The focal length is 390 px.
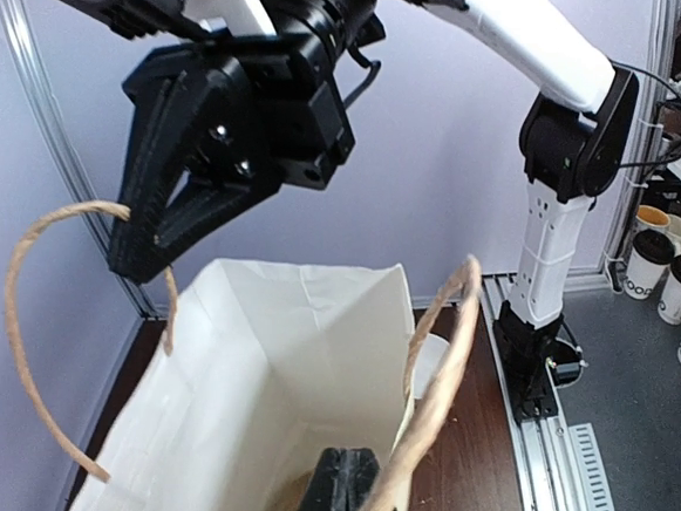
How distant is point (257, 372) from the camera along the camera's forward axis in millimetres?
269

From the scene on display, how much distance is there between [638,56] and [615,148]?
34.0 cm

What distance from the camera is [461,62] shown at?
0.51m

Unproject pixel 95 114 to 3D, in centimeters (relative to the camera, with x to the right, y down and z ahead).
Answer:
(-43.2, -25.1, 57.6)

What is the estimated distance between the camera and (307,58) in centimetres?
13.0

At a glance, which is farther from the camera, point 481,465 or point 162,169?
point 481,465

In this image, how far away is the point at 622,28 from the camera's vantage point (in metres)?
0.42

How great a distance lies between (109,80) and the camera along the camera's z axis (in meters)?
0.54

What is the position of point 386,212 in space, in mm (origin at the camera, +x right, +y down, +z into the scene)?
(79, -74, 674)

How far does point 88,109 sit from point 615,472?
1.02 meters

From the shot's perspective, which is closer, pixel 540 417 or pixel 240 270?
pixel 240 270

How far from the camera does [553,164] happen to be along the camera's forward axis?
1.080ft

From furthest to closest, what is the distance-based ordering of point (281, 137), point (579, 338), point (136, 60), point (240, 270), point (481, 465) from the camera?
point (579, 338)
point (136, 60)
point (481, 465)
point (240, 270)
point (281, 137)

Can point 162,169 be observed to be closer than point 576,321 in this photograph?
Yes

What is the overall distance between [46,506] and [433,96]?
0.92 meters

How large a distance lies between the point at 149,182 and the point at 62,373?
2.160 ft

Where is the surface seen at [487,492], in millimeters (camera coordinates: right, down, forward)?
(193, 313, 432)

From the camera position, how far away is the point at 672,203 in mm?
926

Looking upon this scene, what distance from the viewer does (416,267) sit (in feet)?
2.44

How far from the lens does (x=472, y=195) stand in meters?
0.64

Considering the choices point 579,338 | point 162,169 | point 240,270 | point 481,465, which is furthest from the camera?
point 579,338

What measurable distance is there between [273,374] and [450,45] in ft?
1.61

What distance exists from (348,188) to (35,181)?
1.841ft
